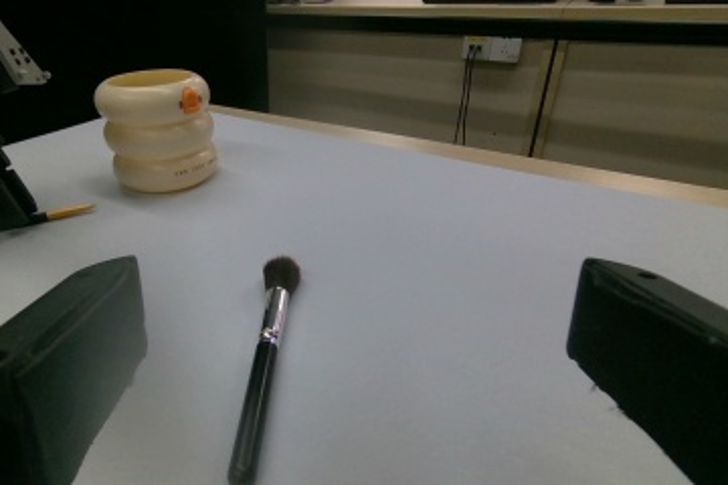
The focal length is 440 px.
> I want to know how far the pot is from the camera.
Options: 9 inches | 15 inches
15 inches
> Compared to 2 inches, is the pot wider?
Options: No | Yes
Yes
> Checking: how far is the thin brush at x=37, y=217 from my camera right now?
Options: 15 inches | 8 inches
15 inches
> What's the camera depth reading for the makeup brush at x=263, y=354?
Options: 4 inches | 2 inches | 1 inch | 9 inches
9 inches
